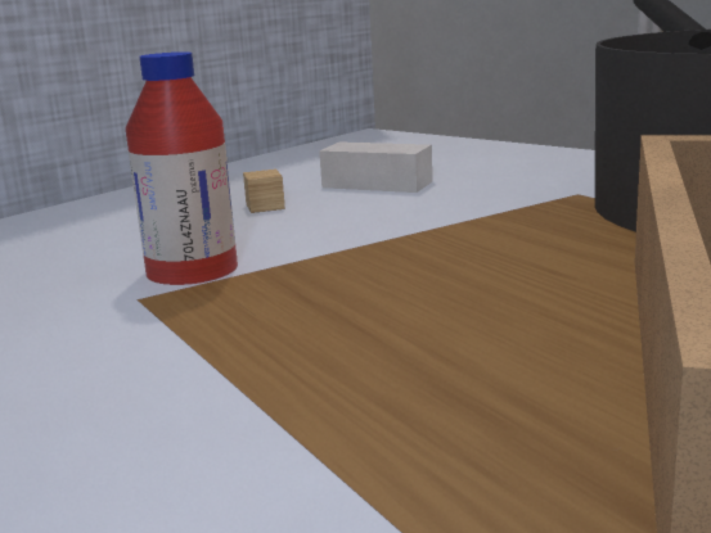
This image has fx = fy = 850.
[INFO] foreground pick, the block at (x=377, y=166) vs pixel (x=652, y=188): Pixel (x=652, y=188).
[INFO] Euclidean distance pixel (x=653, y=239) to the cube at (x=264, y=190): 374 millimetres.
[INFO] distance from camera to pixel (x=647, y=434): 318 millimetres.
[INFO] nearer to lens (the bottle at (x=180, y=176) / the cube at (x=264, y=190)): The bottle.
[INFO] farther-by pixel (x=603, y=118) vs pixel (x=566, y=445): 256 millimetres.
[INFO] pixel (x=166, y=175) depth value: 487 millimetres.
[INFO] lens-to-pixel (x=469, y=418) distance: 338 millimetres.
